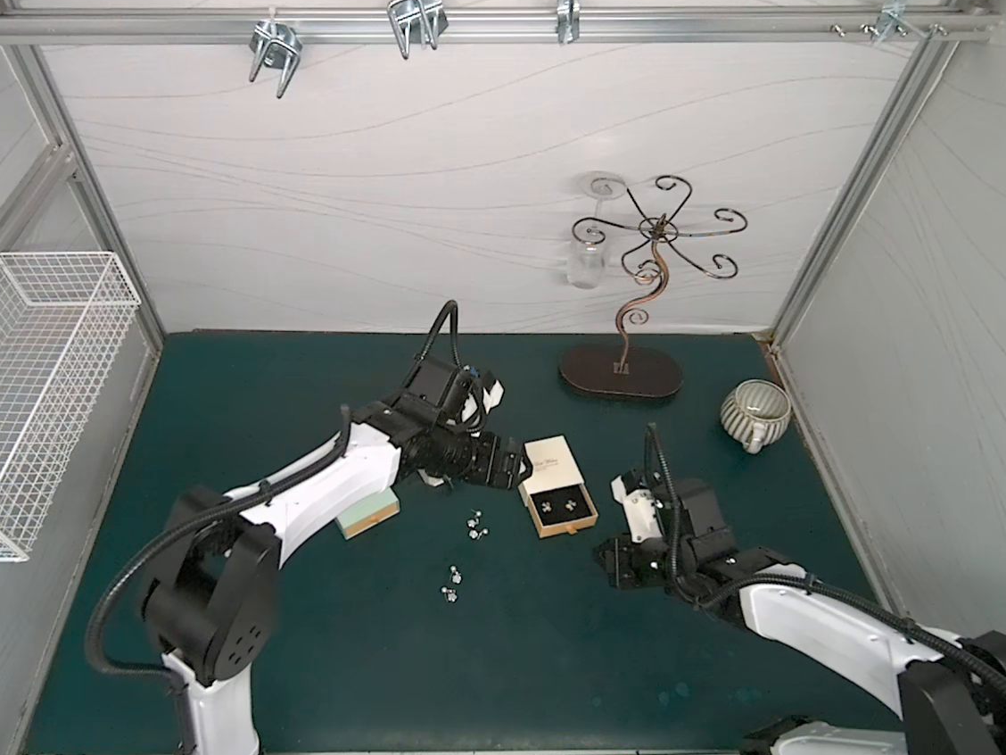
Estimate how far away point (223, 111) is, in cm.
92.2
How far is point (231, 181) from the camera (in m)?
1.04
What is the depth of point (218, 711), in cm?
56.4
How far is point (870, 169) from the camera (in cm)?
98.5
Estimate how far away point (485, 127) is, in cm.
92.9
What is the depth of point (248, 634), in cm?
49.6
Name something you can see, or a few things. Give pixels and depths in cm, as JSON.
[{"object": "black metal jewelry stand", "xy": [621, 369], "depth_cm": 117.2}, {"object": "clear glass on stand", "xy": [585, 262], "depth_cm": 106.3}, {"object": "grey ribbed ceramic ornament", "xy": [757, 410], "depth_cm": 111.3}, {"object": "aluminium cross bar", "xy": [945, 27], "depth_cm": 80.8}]
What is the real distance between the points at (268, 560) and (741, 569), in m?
0.46
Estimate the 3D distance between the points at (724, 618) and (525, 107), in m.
0.69
